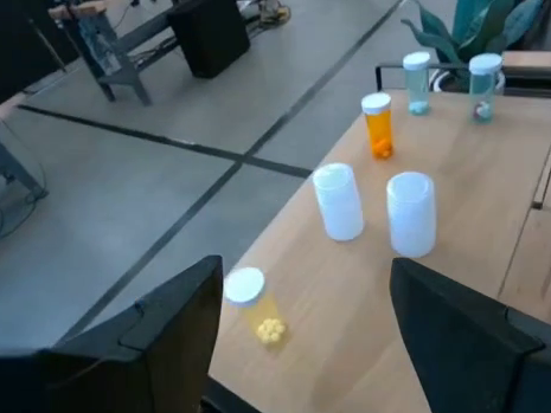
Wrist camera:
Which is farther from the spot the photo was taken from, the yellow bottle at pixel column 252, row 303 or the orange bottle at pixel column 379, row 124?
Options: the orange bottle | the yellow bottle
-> the orange bottle
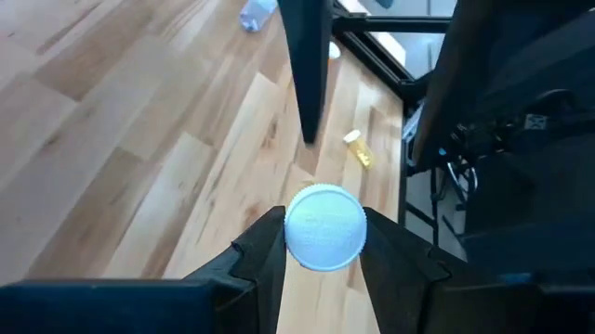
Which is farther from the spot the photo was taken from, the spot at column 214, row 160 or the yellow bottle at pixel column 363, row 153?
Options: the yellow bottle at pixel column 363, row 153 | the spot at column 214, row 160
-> the yellow bottle at pixel column 363, row 153
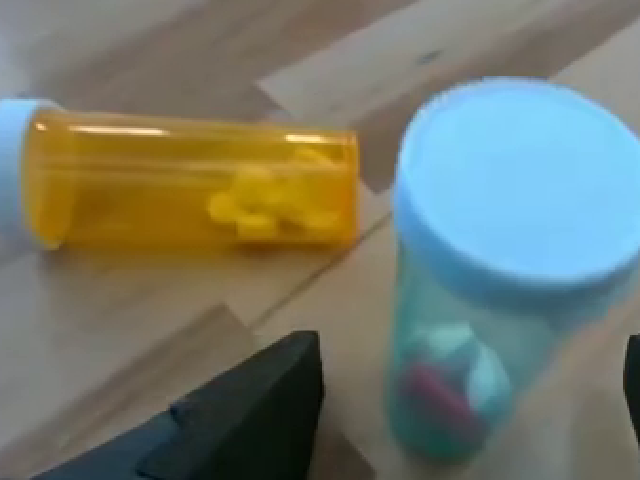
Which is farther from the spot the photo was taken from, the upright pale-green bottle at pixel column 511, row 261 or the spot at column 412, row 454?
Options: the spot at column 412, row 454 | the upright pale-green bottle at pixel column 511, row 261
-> the spot at column 412, row 454
